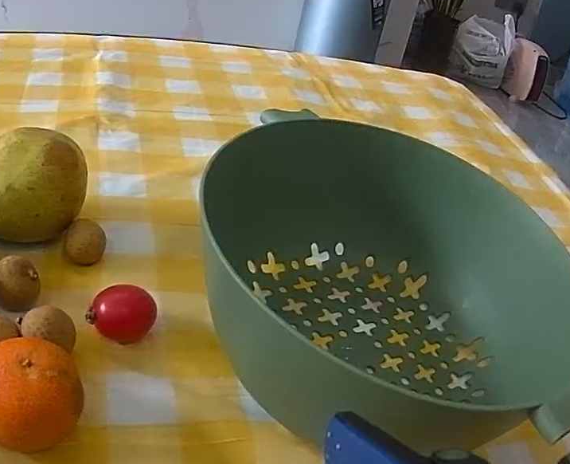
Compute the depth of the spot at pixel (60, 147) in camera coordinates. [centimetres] The depth is 29.2 cm.
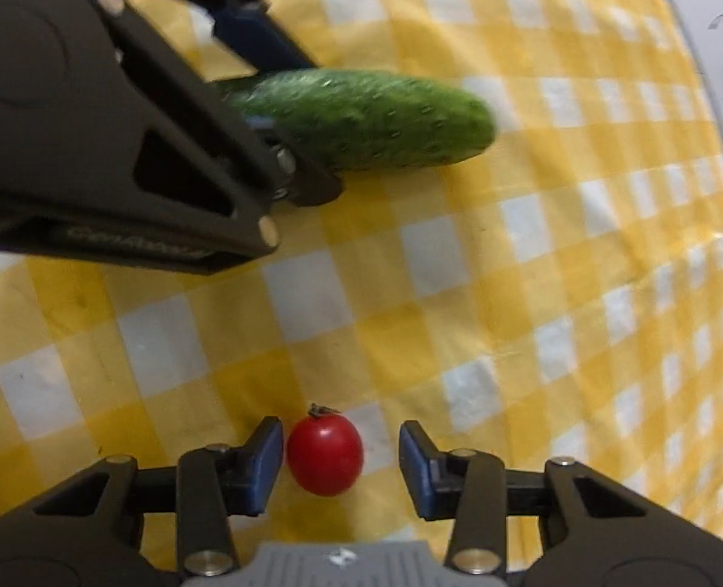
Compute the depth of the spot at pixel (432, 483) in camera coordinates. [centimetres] The depth is 9.7 cm.
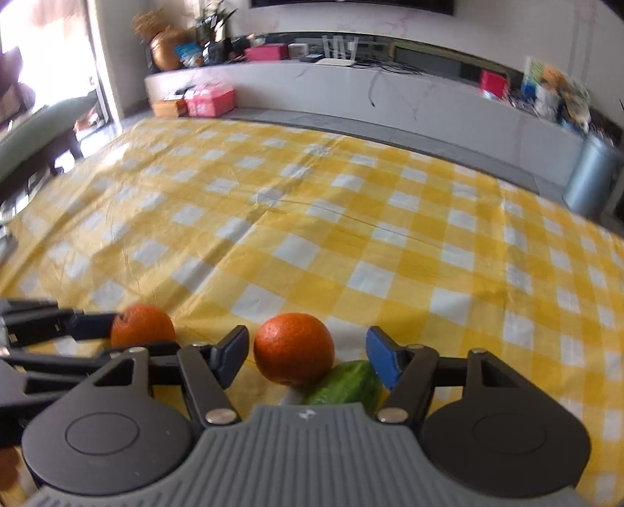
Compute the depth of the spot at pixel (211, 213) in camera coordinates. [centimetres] The depth is 26.9 cm.
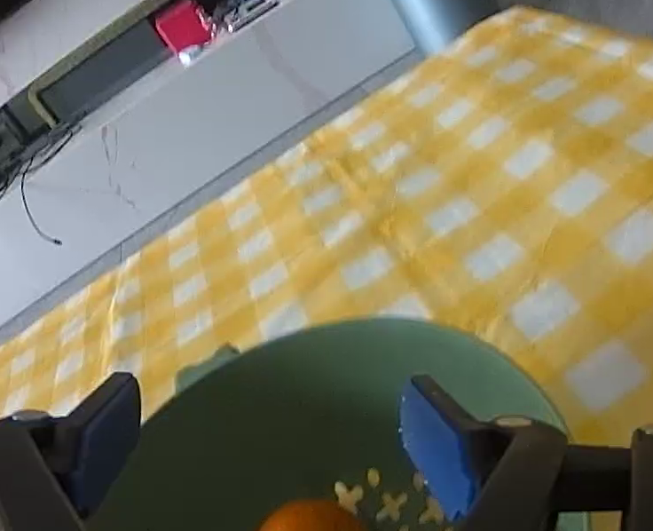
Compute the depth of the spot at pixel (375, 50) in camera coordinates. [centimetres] The depth is 171.2 cm.
